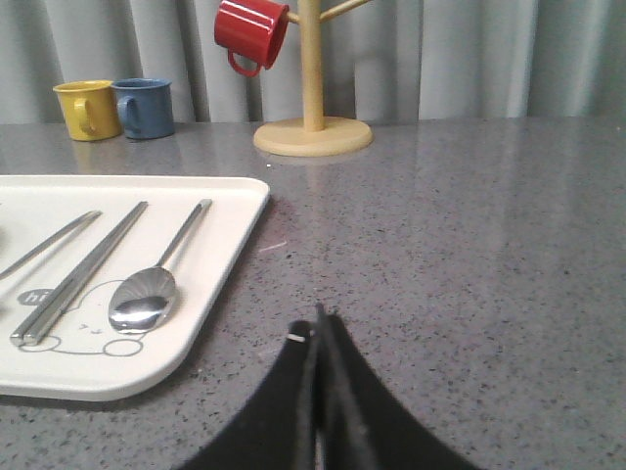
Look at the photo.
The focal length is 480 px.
Judging by eye, the spot at (49, 198) is 17.7 inches from the camera.
From the viewpoint of this photo, the spot at (79, 81) is 26.3 inches away.
Between the spot at (431, 384) and the spot at (325, 65), the more distant from the lens is the spot at (325, 65).
The spot at (202, 417) is farther from the camera than the spot at (267, 421) by 5.4 inches.
The spot at (458, 68) lies at roughly 25.4 inches from the camera.
